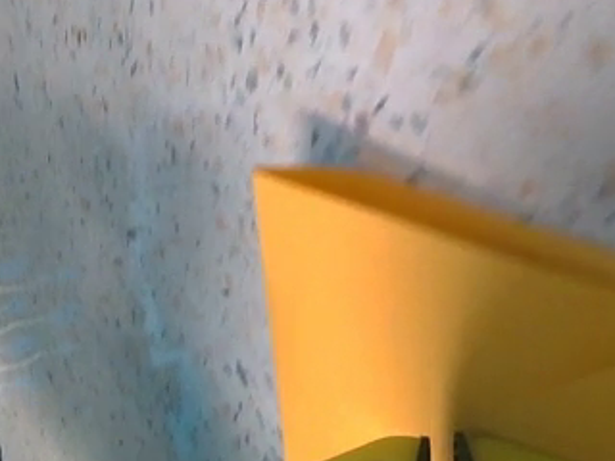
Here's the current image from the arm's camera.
| the point at 29,354 depth from viewpoint | 12 inches. |
| the point at 150,310 vs the point at 206,43 nearer camera | The point at 206,43. |
| depth at the point at 368,102 | 4 inches. |
| camera depth of the point at 179,31 | 6 inches. |
